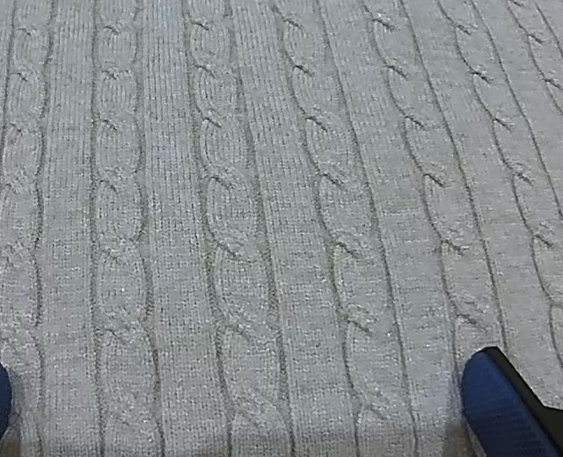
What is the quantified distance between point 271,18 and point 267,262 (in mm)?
77

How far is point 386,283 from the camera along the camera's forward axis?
4.70 inches

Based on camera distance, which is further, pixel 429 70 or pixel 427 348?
pixel 429 70

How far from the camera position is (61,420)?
0.329 feet

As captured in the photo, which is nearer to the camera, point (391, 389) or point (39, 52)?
point (391, 389)

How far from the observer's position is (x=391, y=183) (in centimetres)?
13.1

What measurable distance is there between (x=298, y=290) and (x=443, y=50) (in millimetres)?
88

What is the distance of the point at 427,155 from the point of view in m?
0.135

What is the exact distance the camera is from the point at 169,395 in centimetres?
10.5

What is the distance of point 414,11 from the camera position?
15.9 centimetres

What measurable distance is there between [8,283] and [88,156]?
37mm

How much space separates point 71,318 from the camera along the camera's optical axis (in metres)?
0.110

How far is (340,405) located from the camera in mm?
107

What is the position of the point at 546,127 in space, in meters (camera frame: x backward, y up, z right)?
(-0.143, 0.028, 0.078)

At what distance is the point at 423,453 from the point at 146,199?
0.084 metres

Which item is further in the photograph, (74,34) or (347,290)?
(74,34)

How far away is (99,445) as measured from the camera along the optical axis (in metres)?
0.099

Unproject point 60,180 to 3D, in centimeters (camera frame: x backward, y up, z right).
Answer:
(-12.4, 1.1, -5.4)

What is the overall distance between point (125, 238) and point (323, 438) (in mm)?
61

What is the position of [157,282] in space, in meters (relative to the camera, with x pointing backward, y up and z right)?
(-0.115, -0.012, -0.027)

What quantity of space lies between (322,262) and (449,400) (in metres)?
0.042
